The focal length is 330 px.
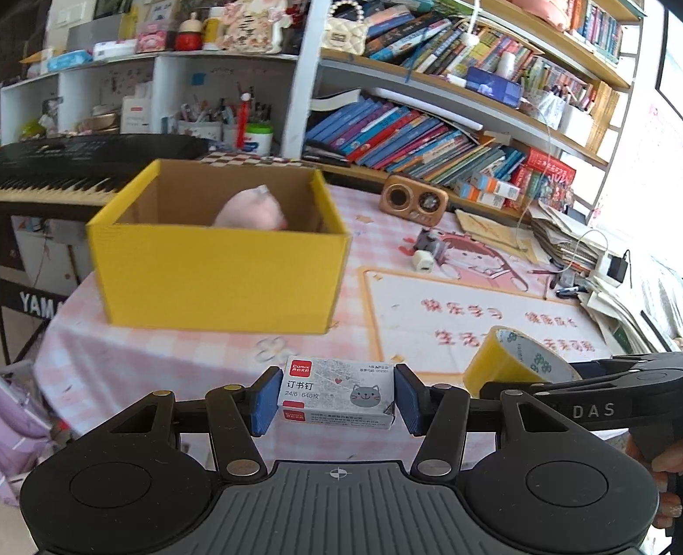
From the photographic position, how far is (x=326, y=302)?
0.322 m

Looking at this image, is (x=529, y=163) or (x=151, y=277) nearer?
(x=151, y=277)

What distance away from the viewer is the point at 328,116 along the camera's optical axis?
0.784 metres

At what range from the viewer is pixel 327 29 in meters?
0.596

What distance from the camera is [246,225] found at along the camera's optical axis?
34.9 cm

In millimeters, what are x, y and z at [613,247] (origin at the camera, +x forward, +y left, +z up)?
(678, -766, 96)

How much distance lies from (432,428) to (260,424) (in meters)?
0.056

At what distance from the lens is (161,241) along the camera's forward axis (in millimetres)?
245

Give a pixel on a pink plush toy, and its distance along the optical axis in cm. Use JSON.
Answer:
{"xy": [252, 213], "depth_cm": 34.8}

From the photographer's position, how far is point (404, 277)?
0.488 m

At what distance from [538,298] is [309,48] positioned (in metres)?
0.719

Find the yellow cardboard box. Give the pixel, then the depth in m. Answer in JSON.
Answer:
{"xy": [217, 278], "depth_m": 0.277}

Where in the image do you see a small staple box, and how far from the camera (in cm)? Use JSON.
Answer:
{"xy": [337, 396], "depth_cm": 12.5}

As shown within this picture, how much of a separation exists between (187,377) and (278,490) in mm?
283

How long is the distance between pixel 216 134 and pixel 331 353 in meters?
0.807

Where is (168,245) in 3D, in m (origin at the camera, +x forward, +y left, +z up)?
(0.248, 0.147, 0.029)

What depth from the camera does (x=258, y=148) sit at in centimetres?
80.0

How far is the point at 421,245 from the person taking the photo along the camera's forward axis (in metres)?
0.553

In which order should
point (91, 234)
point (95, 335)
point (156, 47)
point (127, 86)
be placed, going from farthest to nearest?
point (127, 86)
point (156, 47)
point (95, 335)
point (91, 234)

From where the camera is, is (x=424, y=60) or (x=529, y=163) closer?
(x=424, y=60)
